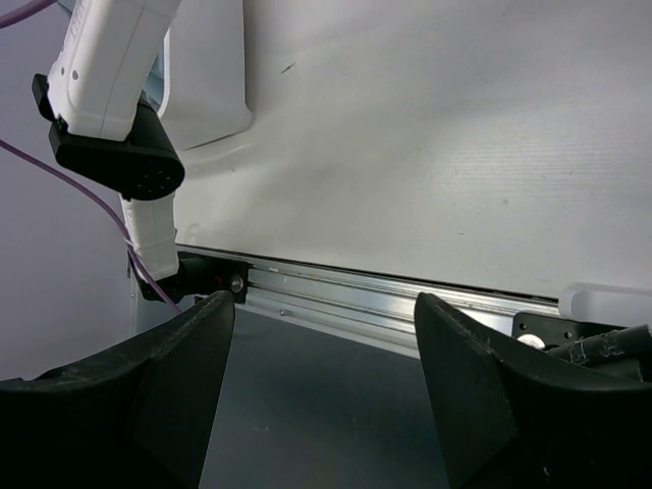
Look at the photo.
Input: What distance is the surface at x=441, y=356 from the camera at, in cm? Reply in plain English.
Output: Estimated at 11.1 centimetres.
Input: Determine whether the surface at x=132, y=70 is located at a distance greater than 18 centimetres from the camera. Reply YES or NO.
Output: YES
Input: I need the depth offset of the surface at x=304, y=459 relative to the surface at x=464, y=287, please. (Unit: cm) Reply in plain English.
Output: The surface at x=304, y=459 is 14.6 centimetres farther back.
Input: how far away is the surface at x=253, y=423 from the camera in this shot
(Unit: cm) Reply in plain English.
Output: Estimated at 66.1 centimetres.
